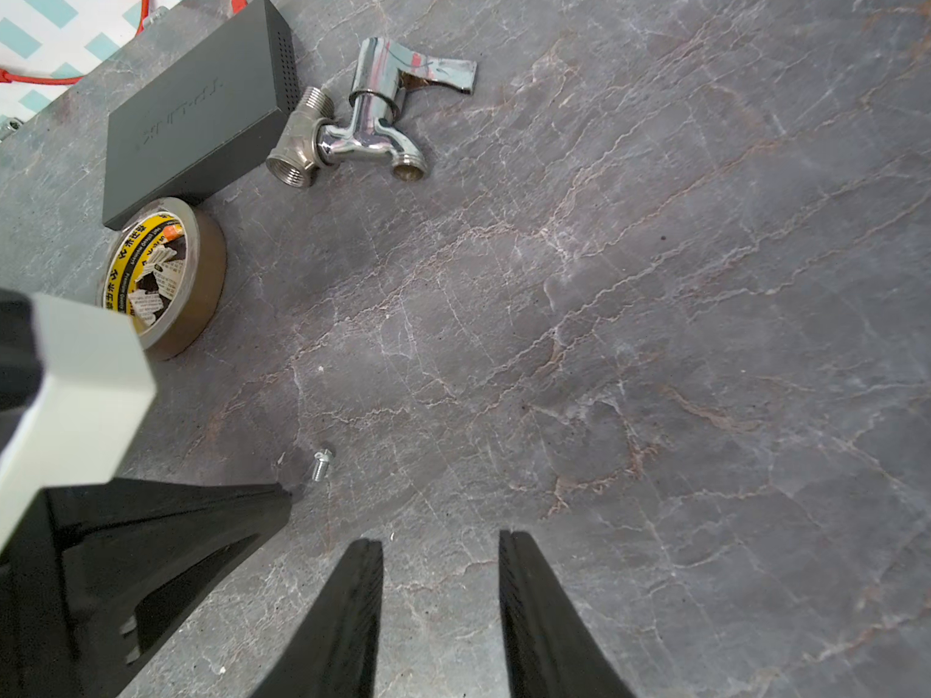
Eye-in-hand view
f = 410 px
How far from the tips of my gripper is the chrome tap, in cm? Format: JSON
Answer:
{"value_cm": 21.6}
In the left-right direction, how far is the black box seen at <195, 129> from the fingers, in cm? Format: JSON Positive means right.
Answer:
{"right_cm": -16.8}
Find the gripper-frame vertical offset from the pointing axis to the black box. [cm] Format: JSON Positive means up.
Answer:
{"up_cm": 8.1}
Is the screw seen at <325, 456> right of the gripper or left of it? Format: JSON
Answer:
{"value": "left"}
